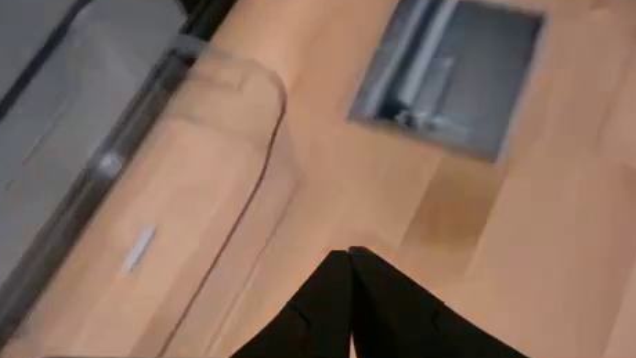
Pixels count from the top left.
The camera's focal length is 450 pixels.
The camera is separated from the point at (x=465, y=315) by 0.309 m.
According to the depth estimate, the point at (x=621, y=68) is 0.364 m from the camera.
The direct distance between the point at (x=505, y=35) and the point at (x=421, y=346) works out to 0.387 m.
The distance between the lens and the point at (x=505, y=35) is 0.390 m.
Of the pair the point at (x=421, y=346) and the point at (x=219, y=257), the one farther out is the point at (x=219, y=257).
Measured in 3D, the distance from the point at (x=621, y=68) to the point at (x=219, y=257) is 0.349 m.
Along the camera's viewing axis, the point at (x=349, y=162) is 0.366 m out.
